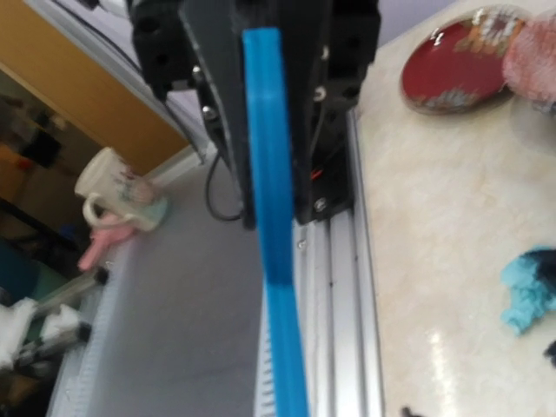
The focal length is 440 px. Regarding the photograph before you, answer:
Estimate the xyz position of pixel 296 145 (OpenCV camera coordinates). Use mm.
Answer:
(7, -19, 131)

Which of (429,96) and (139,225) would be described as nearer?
(429,96)

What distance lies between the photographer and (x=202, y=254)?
1.981ft

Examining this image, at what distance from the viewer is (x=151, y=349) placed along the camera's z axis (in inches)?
22.05

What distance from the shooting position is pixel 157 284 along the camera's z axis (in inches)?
25.31

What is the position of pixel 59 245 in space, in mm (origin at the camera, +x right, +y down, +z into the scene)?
(-1707, 293, 3317)

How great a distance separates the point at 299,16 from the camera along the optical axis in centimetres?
13.8

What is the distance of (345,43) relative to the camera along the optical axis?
0.18 meters

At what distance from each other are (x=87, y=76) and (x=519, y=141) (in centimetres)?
135.8

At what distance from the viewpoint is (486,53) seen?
0.44m

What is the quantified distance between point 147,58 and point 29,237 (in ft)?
12.12

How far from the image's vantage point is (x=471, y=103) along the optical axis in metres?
0.41

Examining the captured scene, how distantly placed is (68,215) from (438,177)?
3712 mm

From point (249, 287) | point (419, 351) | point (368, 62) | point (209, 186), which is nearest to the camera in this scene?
point (368, 62)

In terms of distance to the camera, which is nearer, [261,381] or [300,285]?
[261,381]

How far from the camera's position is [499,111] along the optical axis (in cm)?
39.7

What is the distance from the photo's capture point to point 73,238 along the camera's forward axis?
131.20 inches

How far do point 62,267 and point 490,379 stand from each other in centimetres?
343.6

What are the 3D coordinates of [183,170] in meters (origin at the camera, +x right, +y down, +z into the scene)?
(-0.167, -0.070, 0.810)

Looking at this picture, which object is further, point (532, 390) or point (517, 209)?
point (517, 209)

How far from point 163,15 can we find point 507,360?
0.29 m

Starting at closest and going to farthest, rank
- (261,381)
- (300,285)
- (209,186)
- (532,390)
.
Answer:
(532,390) → (261,381) → (300,285) → (209,186)

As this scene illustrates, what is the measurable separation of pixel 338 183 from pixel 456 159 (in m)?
0.13
